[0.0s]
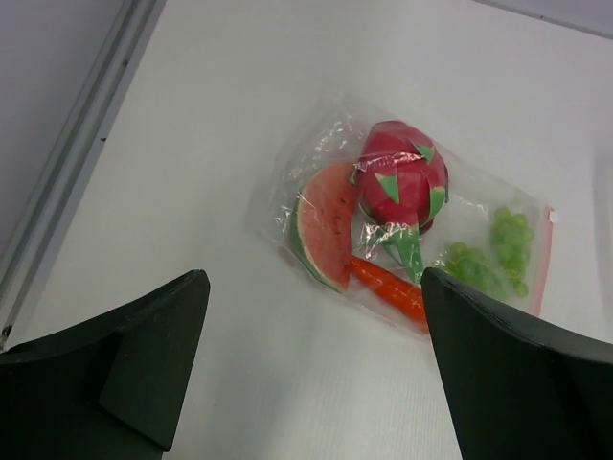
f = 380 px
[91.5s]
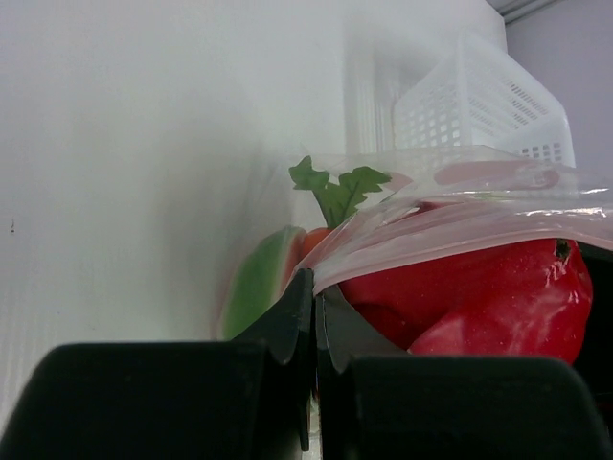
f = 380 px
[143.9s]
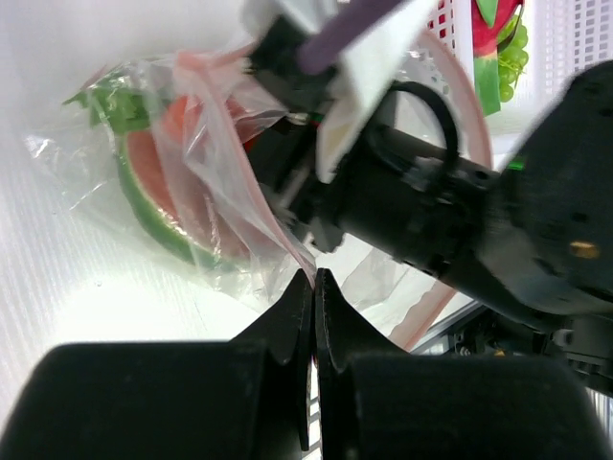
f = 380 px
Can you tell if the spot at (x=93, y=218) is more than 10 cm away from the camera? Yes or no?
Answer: Yes.
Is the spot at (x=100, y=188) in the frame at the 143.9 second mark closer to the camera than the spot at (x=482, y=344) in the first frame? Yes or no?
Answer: No.
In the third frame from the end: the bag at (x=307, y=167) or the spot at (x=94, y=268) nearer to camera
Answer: spot at (x=94, y=268)
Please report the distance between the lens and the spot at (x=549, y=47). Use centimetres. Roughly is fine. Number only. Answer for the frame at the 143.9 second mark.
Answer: 49
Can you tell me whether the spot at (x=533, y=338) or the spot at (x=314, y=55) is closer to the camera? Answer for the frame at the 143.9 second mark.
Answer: spot at (x=314, y=55)
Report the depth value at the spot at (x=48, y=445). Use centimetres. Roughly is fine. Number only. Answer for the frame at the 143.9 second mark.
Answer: 3
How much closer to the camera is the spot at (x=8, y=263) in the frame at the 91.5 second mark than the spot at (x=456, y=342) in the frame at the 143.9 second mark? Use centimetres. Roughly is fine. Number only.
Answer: 27
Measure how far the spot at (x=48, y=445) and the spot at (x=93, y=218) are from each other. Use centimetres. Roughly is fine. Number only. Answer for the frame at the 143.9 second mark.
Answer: 24
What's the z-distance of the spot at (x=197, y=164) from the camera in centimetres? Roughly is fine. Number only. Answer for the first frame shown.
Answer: 43
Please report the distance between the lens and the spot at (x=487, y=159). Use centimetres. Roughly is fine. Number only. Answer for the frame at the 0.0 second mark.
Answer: 49
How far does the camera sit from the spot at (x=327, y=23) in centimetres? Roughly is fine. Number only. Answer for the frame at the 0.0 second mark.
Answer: 52
